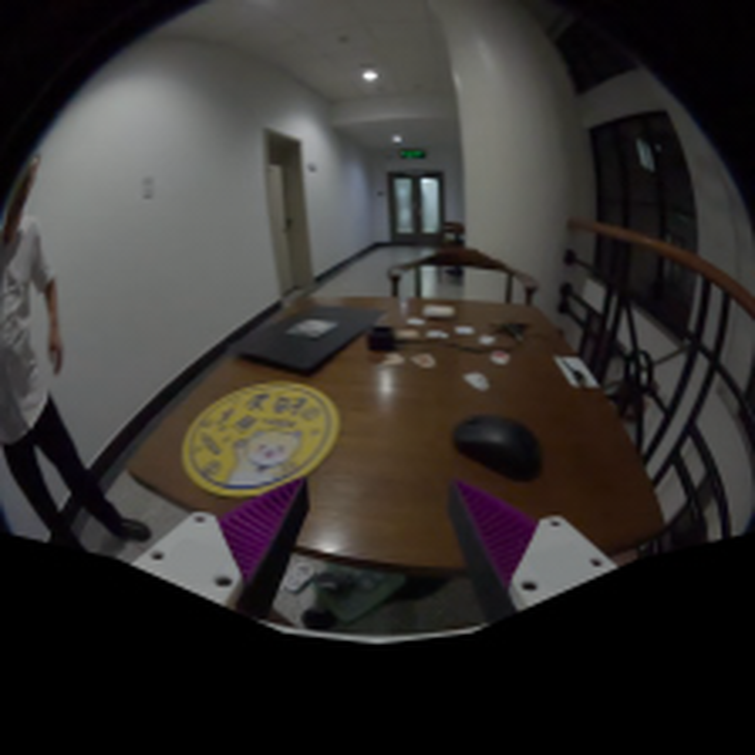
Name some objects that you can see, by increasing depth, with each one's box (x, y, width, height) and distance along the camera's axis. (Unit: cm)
- black computer mouse: [455, 415, 88, 67], 28.0 cm
- yellow round mouse pad: [182, 384, 158, 111], 35.0 cm
- white card: [465, 374, 24, 17], 44.1 cm
- small black box: [367, 327, 31, 24], 53.6 cm
- black laptop: [233, 307, 151, 67], 58.3 cm
- small white box: [421, 303, 34, 17], 67.4 cm
- wooden chair: [388, 246, 151, 57], 135.1 cm

